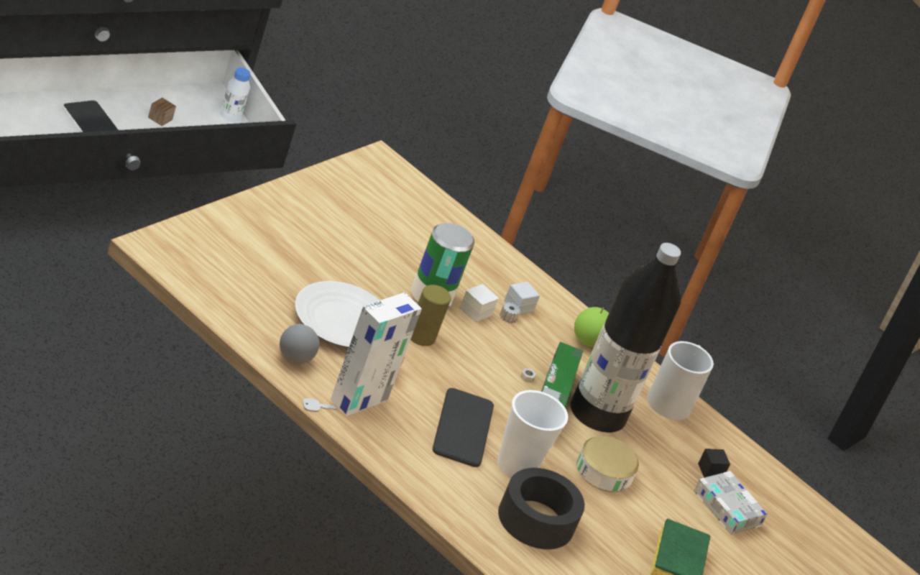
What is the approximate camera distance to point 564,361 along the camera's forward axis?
3.411 metres

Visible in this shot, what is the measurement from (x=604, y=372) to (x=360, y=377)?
36.7 centimetres

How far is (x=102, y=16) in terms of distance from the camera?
14.306ft

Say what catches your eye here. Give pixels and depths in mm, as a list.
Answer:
- cube (479, 302): 3479 mm

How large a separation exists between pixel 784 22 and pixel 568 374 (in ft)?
9.035

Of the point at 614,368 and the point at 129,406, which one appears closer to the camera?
the point at 614,368

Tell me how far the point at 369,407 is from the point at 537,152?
1.331 metres

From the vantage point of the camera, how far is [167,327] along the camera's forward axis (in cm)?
428.1

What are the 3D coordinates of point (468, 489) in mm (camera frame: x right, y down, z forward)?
(11, 279, 3197)

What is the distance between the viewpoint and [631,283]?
3259mm

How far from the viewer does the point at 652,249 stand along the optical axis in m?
4.951

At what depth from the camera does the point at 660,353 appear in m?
4.666

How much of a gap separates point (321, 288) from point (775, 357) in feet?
5.264

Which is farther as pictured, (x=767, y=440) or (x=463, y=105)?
(x=463, y=105)

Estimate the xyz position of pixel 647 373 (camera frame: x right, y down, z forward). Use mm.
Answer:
(269, 124, 3336)

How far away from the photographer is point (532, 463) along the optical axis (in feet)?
10.573

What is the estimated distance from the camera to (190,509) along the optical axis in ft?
12.889
